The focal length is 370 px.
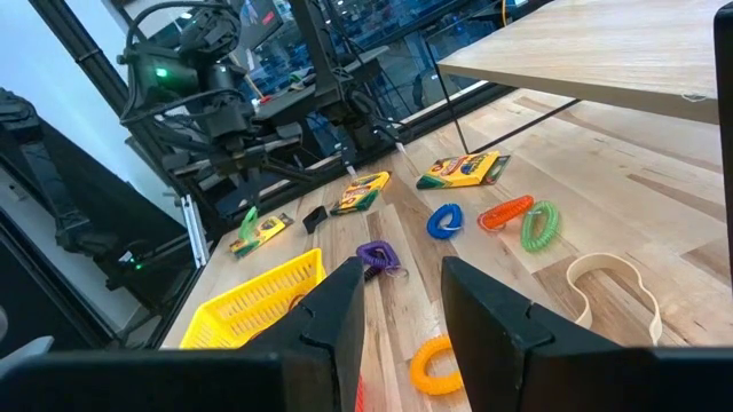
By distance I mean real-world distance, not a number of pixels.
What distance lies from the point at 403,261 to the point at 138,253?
70.5 cm

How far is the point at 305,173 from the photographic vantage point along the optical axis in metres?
0.767

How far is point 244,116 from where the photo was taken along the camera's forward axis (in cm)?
47.5

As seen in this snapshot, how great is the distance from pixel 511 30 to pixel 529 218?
25.3 cm

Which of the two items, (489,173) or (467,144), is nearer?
(489,173)

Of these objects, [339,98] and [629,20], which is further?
[339,98]

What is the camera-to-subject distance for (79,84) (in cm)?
266.1

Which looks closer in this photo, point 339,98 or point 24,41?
point 339,98

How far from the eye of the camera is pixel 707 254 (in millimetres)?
250

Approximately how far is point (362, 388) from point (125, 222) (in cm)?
291.5

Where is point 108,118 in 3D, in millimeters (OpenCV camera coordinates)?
(-2051, -680, 2784)

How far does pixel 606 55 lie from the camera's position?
241 mm

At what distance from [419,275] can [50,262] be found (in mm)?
2749

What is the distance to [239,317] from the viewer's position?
40.5 centimetres

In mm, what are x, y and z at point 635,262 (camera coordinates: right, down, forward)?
(189, 41, 271)

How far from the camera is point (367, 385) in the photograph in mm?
287

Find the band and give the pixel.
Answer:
(249, 218)

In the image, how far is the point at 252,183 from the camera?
496 mm
